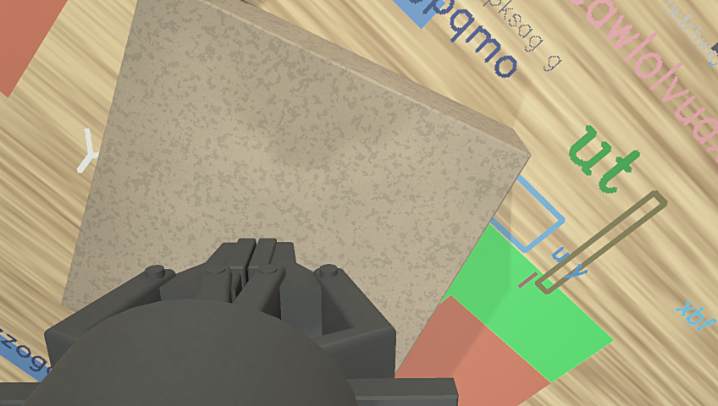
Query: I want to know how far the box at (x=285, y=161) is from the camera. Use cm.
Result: 19.6
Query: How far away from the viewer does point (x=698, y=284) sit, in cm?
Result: 24.2
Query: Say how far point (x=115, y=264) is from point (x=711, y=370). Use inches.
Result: 11.2
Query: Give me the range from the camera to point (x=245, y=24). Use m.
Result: 0.179
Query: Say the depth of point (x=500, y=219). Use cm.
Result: 23.9
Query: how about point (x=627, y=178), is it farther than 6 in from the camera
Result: Yes
